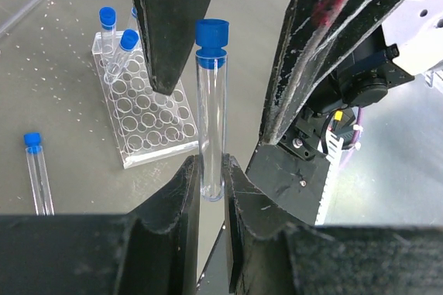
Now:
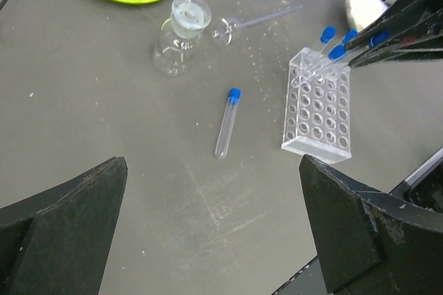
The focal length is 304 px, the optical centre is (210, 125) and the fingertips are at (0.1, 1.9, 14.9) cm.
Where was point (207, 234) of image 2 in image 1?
out of view
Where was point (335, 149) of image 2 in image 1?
[184, 146]
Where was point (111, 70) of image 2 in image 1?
out of view
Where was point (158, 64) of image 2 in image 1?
out of view
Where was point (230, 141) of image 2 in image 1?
[53, 201]
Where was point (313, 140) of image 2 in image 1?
[153, 150]
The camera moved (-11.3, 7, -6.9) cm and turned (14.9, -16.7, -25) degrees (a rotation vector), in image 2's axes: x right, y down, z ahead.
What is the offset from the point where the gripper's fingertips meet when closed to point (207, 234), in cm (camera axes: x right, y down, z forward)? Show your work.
In image 1: out of view, so can't triangulate
Depth by eye ≈ 30.2 cm
Right of the camera ≈ -0.3 cm
Down from the camera ≈ 11.0 cm
Offset = (right, down, depth) − fingertips = (-0.3, 11.0, 30.2) − (0.1, 1.9, 14.9) = (-0.4, 9.1, 15.3) cm
Would closing now pinch that exact spot? no
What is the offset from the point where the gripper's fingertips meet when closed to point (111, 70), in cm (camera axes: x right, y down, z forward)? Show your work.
In image 1: out of view, so can't triangulate
Depth by eye ≈ 32.7 cm
Right of the camera = (x − centre x) × depth / focal length = (111 − 210) × 32.7 / 304 = -10.6 cm
Down from the camera = (y − centre y) × depth / focal length = (70 − 125) × 32.7 / 304 = -5.9 cm
Offset = (right, down, depth) − fingertips = (-10.6, -5.9, 32.7) − (0.1, 1.9, 14.9) = (-10.7, -7.8, 17.8) cm
Would closing now pinch that exact spot? no
